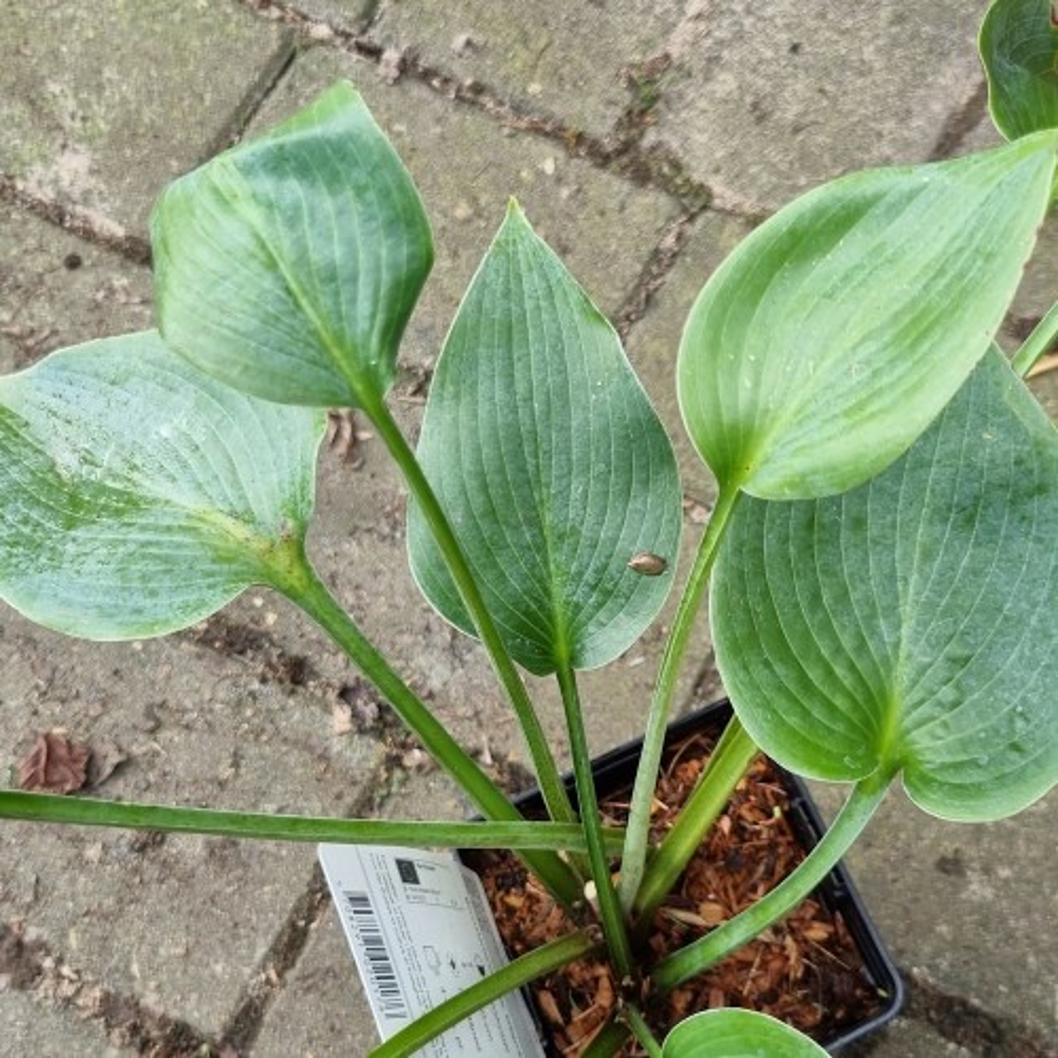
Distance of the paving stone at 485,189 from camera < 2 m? yep
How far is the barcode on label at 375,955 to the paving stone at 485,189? 0.470 m
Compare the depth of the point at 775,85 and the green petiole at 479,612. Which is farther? the point at 775,85
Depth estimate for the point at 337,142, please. 0.525 m
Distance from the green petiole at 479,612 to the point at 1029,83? 0.274 m
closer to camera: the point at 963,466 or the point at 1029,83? the point at 963,466
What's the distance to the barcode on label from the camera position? 0.601 m
